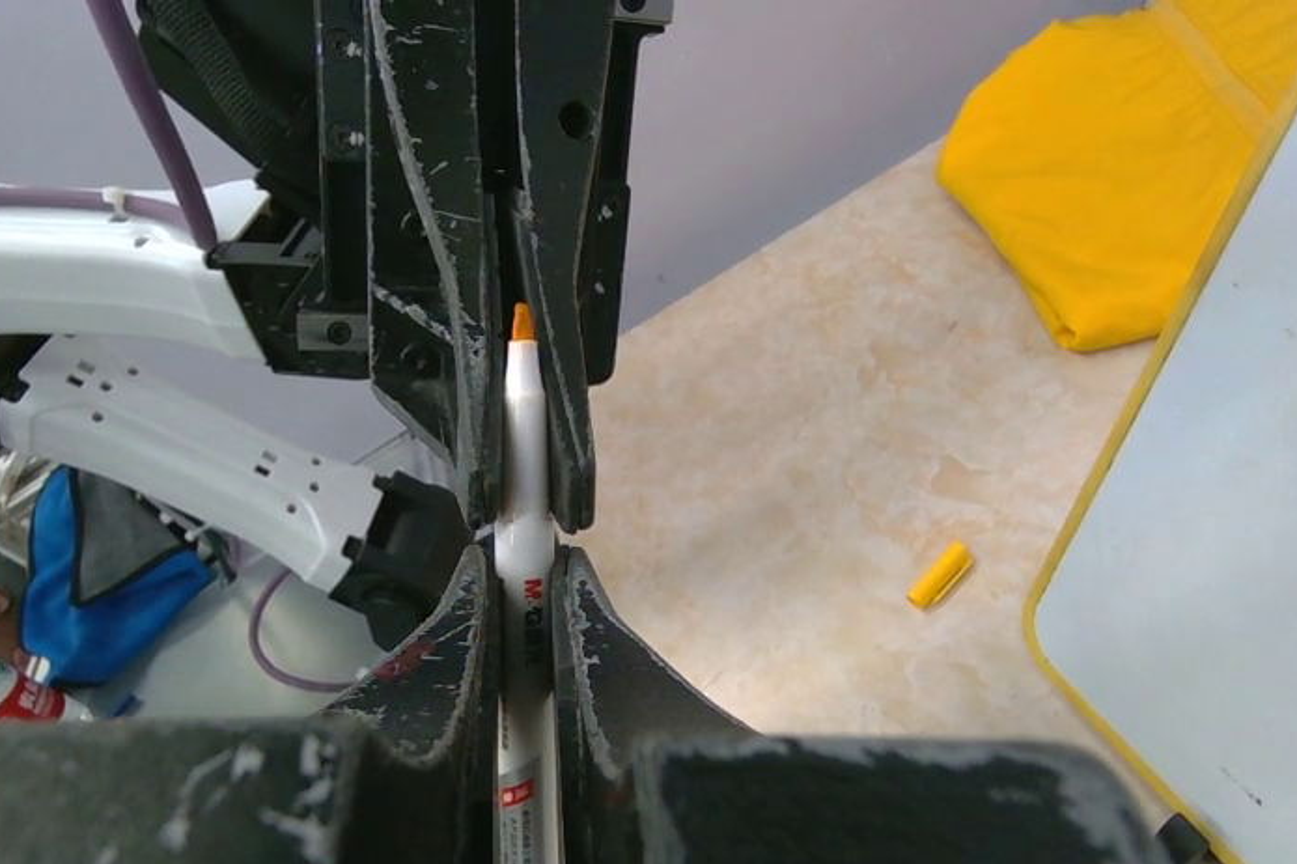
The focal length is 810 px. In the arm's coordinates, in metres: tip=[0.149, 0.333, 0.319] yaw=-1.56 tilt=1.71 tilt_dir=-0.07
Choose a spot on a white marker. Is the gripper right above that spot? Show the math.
White marker: at (521, 532)
Going straight down, the gripper lands at: (536, 564)
Gap right in the picture ≈ 0.007 m
Gap up in the picture ≈ -0.009 m, after correcting for the viewing angle (in raw pixels, the point is above the landing spot)
Picture right, in the arm's axes = (cos(yaw), sin(yaw)) = (cos(-1.56), sin(-1.56)) = (0.011, -1.000)
Picture up, in the arm's axes = (-sin(yaw), cos(yaw)) = (1.000, 0.011)
Move = gap right × picture right + gap up × picture up = 0.007 × (0.011, -1.000) + (-0.009) × (1.000, 0.011) = (-0.009, -0.007) m
New position = tip + move = (0.149, 0.333) + (-0.009, -0.007) = (0.140, 0.326) m
Distance to move = √((-0.009)² + (-0.007)²) = 0.011 m
Lined up (within 0.02 m)? 0.011 < 0.02, so yes
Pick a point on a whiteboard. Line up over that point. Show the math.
Whiteboard: at (1193, 611)
Going straight down, the gripper lands at: (536, 564)
Gap right in the picture ≈ 0.158 m
Gap up in the picture ≈ 0.084 m, after correcting for the viewing angle (in raw pixels, the point is below the landing spot)
Picture right, in the arm's axes = (cos(yaw), sin(yaw)) = (cos(-1.56), sin(-1.56)) = (0.011, -1.000)
Picture up, in the arm's axes = (-sin(yaw), cos(yaw)) = (1.000, 0.011)
Move = gap right × picture right + gap up × picture up = 0.158 × (0.011, -1.000) + 0.084 × (1.000, 0.011) = (0.086, -0.157) m
New position = tip + move = (0.149, 0.333) + (0.086, -0.157) = (0.235, 0.176) m
Distance to move = √(0.086² + (-0.157)²) = 0.179 m
Lined up to begin with (within 0.02 m)? 0.179 ≥ 0.02, so no
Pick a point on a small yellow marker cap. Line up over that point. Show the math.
Small yellow marker cap: at (950, 568)
Going straight down, the gripper lands at: (536, 564)
Gap right in the picture ≈ 0.095 m
Gap up in the picture ≈ 0.185 m
Picture right, in the arm's axes = (cos(yaw), sin(yaw)) = (cos(-1.56), sin(-1.56)) = (0.011, -1.000)
Picture up, in the arm's axes = (-sin(yaw), cos(yaw)) = (1.000, 0.011)
Move = gap right × picture right + gap up × picture up = 0.095 × (0.011, -1.000) + 0.185 × (1.000, 0.011) = (0.186, -0.093) m
New position = tip + move = (0.149, 0.333) + (0.186, -0.093) = (0.335, 0.240) m
Distance to move = √(0.186² + (-0.093)²) = 0.208 m
Lined up to begin with (within 0.02 m)? 0.208 ≥ 0.02, so no
